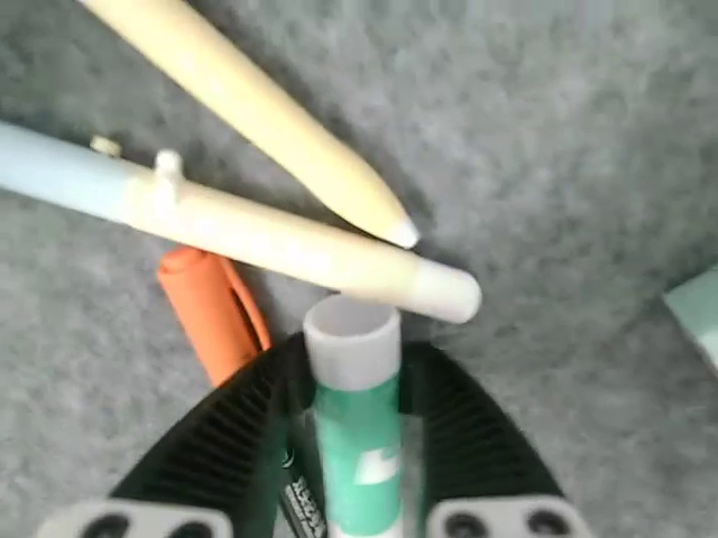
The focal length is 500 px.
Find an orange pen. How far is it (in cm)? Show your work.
Position in the image: (214, 314)
Endpoints: (182, 324), (249, 290)
Apparent size = √((249 - 182)² + (324 - 290)²) = 75 px
Actual size ≈ 1.7 cm
Depth = focal length × actual size / apparent size = 500 × 1.7 / 75 = 11.3 cm
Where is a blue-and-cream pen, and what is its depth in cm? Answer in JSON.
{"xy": [258, 230], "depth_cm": 10.4}
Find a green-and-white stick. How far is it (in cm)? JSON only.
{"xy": [355, 447], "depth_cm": 11.7}
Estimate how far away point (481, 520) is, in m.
0.071
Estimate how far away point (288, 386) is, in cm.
10.8
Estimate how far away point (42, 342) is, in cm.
13.3
